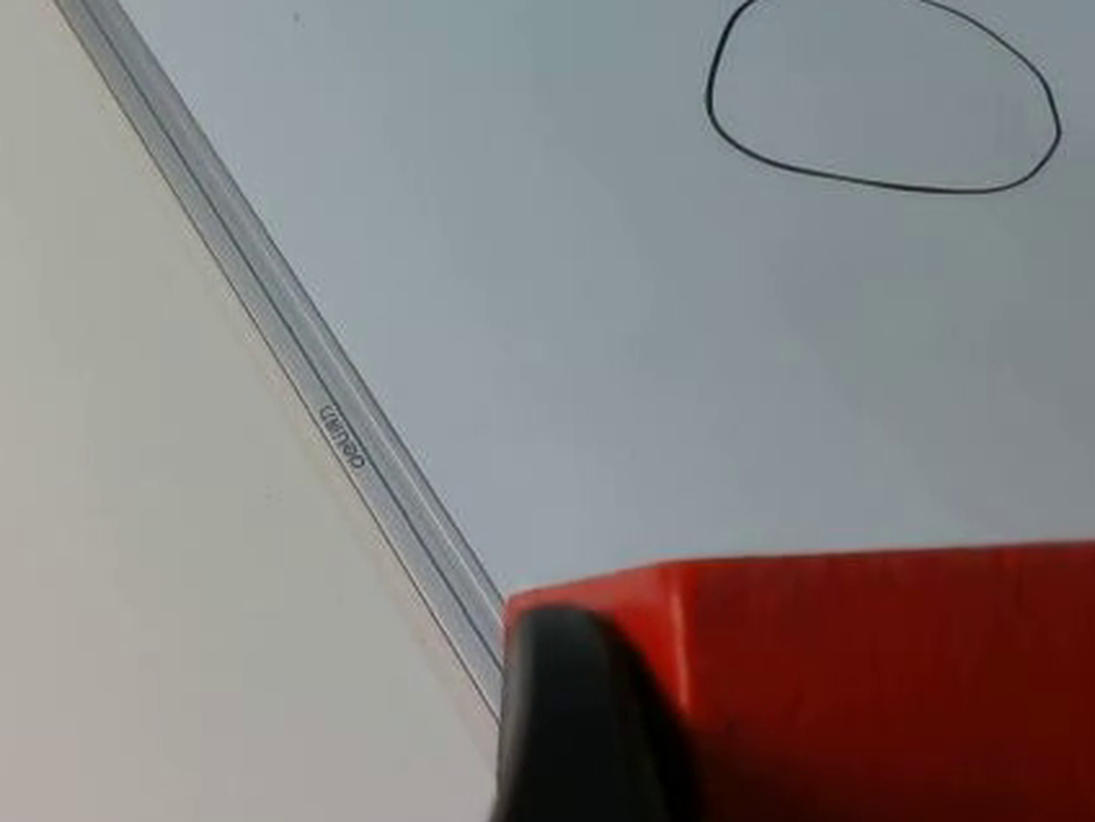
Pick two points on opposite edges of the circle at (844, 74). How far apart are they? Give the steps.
Actual size ≈ 10.7 cm
Edges: (713, 52), (1057, 110)
Apparent size = √((1057 - 713)² + (110 - 52)²) = 349 px
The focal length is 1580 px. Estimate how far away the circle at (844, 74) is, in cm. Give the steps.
Depth = focal length × actual size / apparent size = 1580 × 10.7 / 349 = 48.4 cm
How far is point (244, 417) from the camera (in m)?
0.451
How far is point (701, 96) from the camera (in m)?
0.507
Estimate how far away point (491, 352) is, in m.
0.458
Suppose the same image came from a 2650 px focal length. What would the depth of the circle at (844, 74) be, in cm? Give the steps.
Depth = focal length × actual size / apparent size = 2650 × 10.7 / 349 = 81.2 cm
